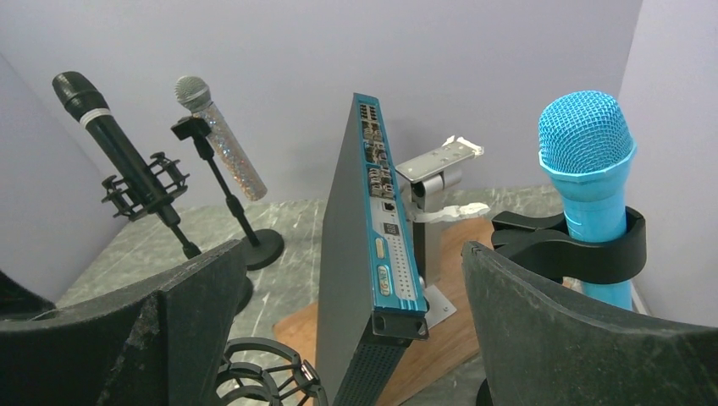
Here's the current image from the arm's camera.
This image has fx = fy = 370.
Question: Tell me the sideways offset of the black clip relative to the end effector.
a. left by 124 mm b. right by 124 mm
Answer: b

Question: Tell me the sideways offset of the black microphone relative to the end effector.
a. left by 271 mm b. right by 271 mm
Answer: a

Question: Tell me the sideways offset of the wooden board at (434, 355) relative to the end effector.
a. left by 105 mm b. right by 105 mm
Answer: b

